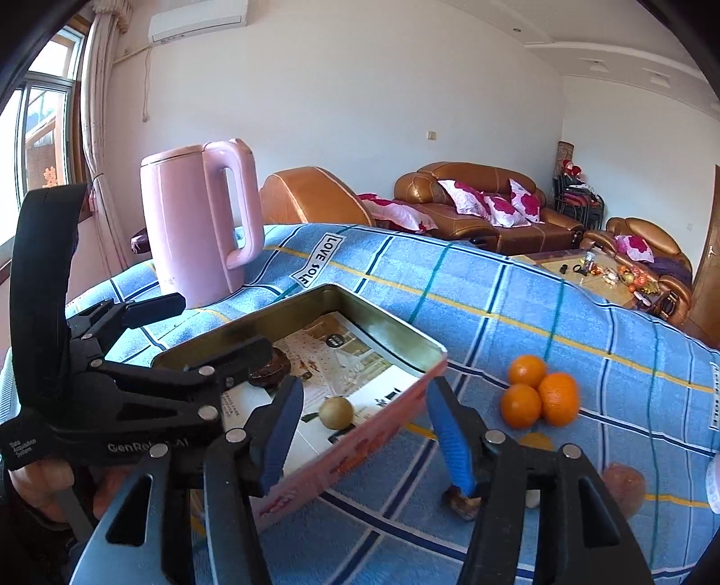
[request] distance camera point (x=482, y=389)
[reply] About 8.7 in
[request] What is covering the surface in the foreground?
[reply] A blue plaid cloth
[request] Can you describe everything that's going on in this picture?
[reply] A black hand-held gripper with blue pads is held over a blue plaid cloth, where a pink kettle, an open metal tin and some oranges sit. The tin holds a small round tan item and a dark brown one. Behind is a living room with brown leather sofas, pink and white cushions, a low table and a window on the left.
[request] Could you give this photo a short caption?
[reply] Gripper reaching over a tabletop tin
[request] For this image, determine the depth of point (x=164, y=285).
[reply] About 12.3 in
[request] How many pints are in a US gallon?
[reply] There are eight pints in a US gallon.
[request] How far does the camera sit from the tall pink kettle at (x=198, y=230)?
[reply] About 11.5 in
